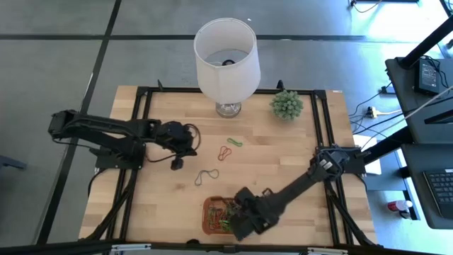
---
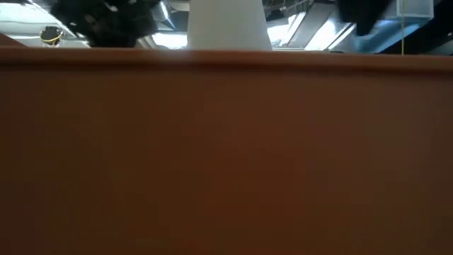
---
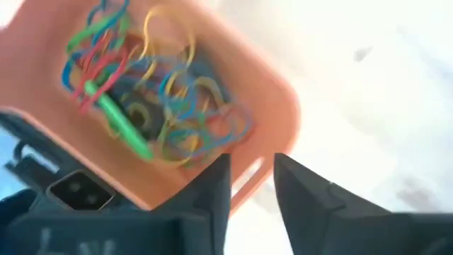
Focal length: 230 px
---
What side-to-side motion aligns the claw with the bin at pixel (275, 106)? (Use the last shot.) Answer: right by 2.6 cm
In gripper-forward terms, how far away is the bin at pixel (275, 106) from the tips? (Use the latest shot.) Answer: around 6.8 cm
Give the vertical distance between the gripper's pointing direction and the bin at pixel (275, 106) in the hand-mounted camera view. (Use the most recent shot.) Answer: up by 1.1 cm
